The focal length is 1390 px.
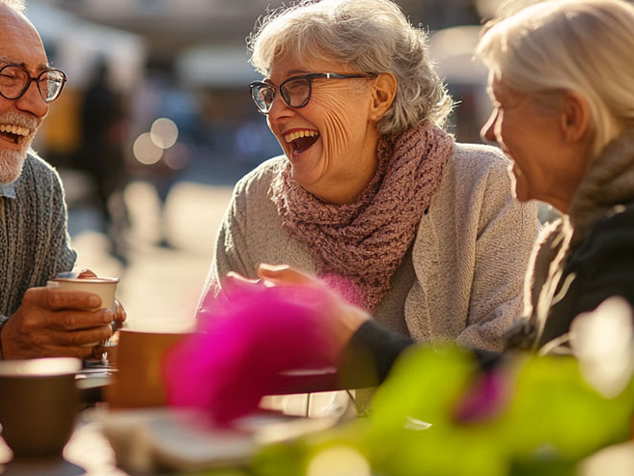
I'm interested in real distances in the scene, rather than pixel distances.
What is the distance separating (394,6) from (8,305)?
122 cm

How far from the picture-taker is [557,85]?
2.31 meters

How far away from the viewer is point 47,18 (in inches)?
743

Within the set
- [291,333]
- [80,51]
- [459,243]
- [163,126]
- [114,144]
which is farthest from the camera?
[163,126]

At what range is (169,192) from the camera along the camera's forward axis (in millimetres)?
15925

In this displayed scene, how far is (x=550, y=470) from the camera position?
0.96 meters

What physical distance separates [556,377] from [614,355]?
0.08 m

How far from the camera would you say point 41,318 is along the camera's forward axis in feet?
8.63

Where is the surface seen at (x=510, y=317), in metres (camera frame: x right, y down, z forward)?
(0.44, 0.18, 3.21)

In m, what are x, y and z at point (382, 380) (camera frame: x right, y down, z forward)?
(0.10, 0.23, 2.21)

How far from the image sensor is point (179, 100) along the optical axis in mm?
42956

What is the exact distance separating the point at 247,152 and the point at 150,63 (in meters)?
13.6

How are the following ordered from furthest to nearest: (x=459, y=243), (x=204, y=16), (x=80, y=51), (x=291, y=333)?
1. (x=204, y=16)
2. (x=80, y=51)
3. (x=459, y=243)
4. (x=291, y=333)

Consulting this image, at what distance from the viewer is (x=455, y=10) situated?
34231 mm

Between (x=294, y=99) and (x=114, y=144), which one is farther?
(x=114, y=144)

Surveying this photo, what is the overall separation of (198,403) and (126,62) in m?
22.2

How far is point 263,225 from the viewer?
3594 mm

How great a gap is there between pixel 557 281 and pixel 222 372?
1.22 meters

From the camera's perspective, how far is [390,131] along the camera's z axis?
3.47 meters

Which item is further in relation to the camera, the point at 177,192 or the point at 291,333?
the point at 177,192

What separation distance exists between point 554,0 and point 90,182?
1207 centimetres

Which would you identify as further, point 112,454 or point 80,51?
point 80,51

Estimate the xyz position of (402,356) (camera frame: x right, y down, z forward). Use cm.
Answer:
(13, 18, 208)
